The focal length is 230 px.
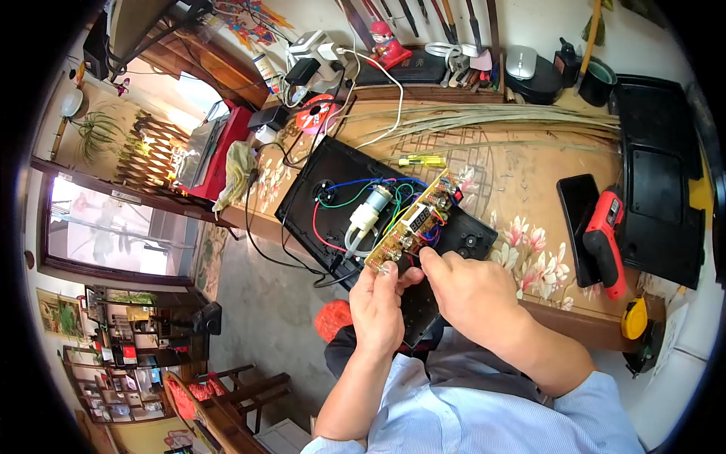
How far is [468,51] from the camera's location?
0.329m

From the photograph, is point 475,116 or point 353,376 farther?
point 475,116

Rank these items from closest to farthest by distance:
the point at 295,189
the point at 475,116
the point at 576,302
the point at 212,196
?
the point at 576,302, the point at 475,116, the point at 295,189, the point at 212,196

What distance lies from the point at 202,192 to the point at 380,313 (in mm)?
638

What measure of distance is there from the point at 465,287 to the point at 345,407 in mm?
240

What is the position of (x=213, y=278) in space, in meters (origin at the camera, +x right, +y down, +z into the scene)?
(-1.569, 0.445, 1.797)

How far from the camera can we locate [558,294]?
256 mm

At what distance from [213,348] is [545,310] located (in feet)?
8.696

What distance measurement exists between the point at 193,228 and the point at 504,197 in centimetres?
257.2

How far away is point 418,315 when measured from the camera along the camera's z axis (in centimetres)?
31.2

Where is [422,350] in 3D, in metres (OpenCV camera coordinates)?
(0.099, 0.259, 0.454)

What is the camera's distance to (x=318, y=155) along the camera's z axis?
0.435 metres

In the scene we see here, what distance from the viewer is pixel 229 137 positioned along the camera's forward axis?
555 mm

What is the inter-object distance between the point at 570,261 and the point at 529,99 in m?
0.323

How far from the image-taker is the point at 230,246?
5.526 feet

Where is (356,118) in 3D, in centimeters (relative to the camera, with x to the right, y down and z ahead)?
(-4.2, -23.7, 44.6)

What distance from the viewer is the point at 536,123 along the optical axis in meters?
0.300

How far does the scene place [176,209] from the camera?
136.7 cm

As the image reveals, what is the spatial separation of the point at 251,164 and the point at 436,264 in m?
0.550

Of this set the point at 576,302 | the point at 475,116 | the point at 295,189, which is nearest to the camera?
the point at 576,302

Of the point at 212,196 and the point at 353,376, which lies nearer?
the point at 353,376

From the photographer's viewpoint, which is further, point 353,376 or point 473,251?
point 473,251

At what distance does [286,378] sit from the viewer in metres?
1.250
